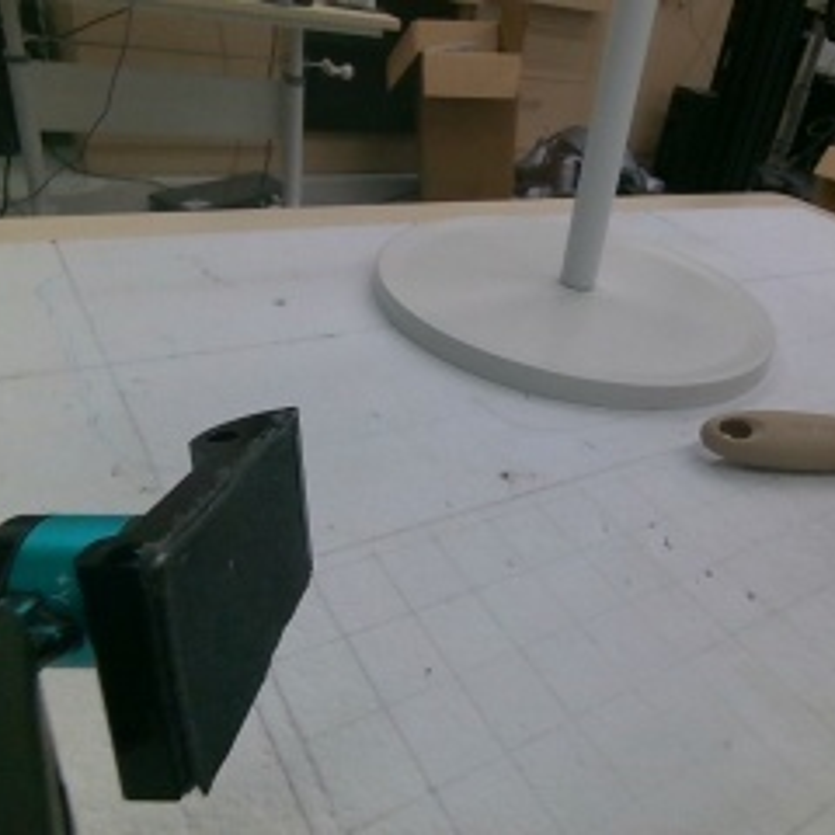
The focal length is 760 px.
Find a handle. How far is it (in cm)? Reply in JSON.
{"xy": [798, 443], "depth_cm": 29.1}
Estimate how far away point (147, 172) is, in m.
2.388
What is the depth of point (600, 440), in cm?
29.7
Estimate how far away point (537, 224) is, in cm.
47.9
